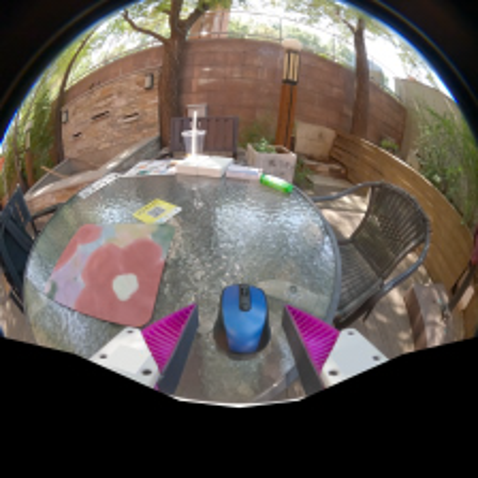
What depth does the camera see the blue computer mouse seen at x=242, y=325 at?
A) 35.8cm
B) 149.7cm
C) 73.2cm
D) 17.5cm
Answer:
D
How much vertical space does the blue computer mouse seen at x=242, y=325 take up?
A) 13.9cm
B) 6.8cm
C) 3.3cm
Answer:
C
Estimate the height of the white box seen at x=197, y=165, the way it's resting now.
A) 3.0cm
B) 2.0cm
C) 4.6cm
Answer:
A
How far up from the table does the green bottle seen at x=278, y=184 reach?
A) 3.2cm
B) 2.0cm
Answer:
B
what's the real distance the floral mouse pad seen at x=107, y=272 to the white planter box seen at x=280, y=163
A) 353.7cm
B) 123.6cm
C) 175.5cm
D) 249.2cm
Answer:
C
